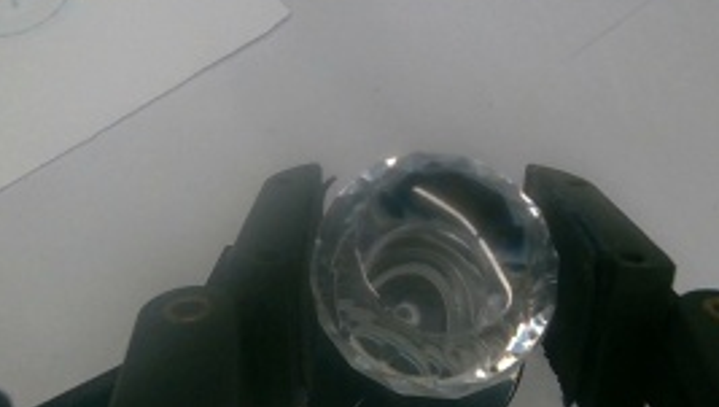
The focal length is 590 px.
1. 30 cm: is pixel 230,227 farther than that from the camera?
no
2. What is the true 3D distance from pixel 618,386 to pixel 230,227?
That's roughly 10.3 cm.
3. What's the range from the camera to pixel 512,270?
That's 8.5 cm.
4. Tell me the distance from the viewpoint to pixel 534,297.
Close to 8.3 cm.
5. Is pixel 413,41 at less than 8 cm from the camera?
no
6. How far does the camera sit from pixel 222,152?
Maybe 16.1 cm.
